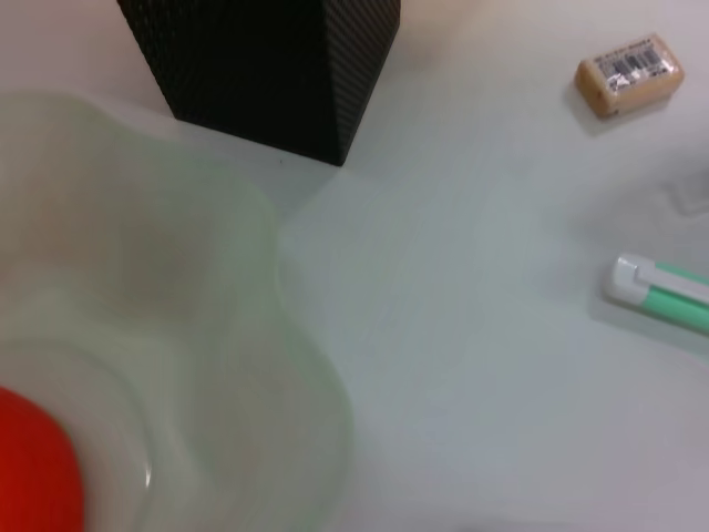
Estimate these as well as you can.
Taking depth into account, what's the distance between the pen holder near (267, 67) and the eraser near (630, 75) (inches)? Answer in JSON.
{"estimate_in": 5}
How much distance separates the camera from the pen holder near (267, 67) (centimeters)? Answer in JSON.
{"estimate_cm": 21}
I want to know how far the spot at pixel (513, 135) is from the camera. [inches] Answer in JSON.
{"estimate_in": 10}
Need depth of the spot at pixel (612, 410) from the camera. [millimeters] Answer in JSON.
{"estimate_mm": 223}
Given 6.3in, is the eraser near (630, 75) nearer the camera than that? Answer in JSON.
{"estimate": false}
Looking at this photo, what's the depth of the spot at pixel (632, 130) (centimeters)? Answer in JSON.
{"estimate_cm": 26}
